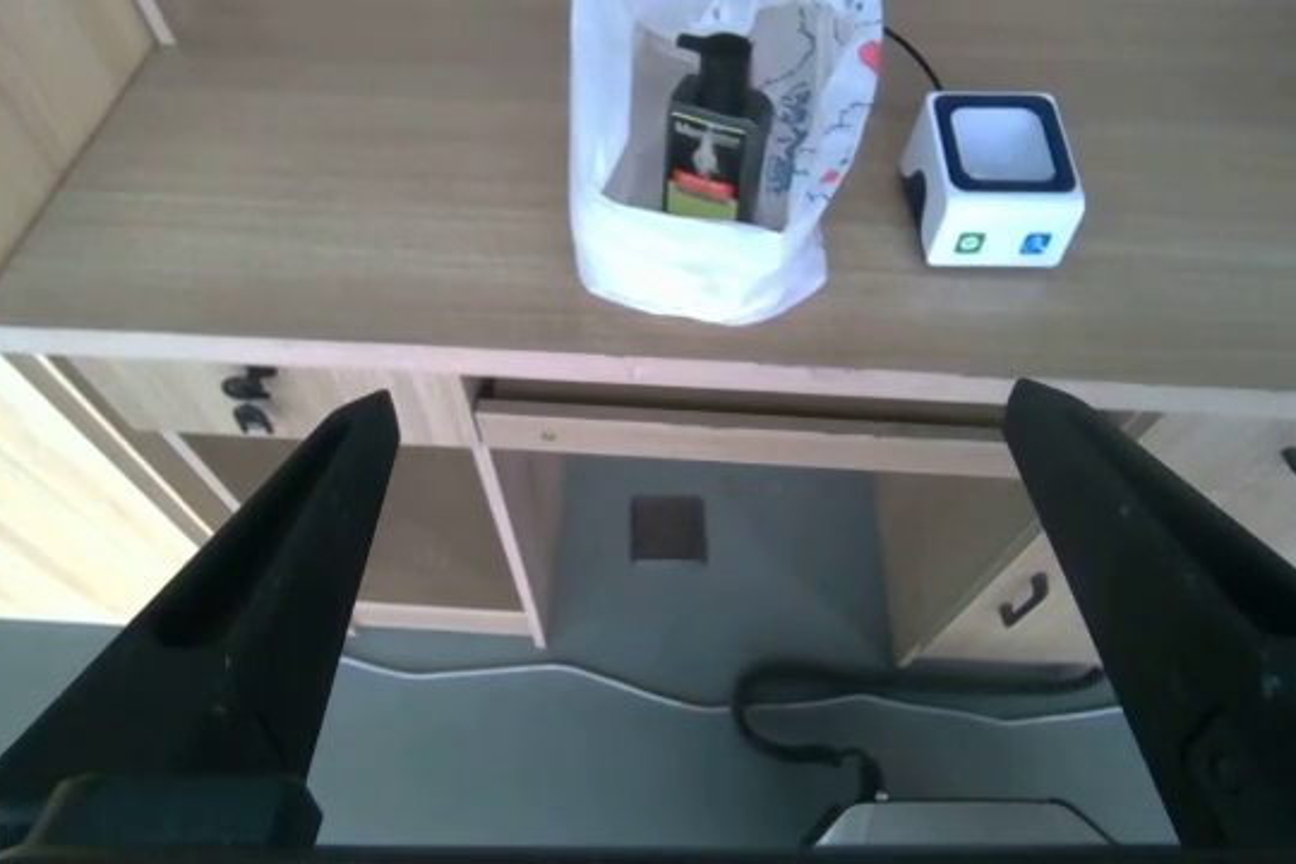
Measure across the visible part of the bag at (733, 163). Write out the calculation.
Real span ~ 17.3 cm
Edge pixels: (570, 163), (850, 163)
Span in the image = 850 - 570 = 280 px
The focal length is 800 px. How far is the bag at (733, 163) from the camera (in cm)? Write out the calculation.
Depth = focal length * real span / span in the image = 800 * 17.3 / 280 = 49.4 cm
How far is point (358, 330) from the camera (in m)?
0.526
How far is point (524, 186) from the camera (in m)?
0.606
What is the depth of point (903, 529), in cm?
113.3
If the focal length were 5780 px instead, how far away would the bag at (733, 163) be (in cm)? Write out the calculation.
Depth = focal length * real span / span in the image = 5780 * 17.3 / 280 = 357.1 cm
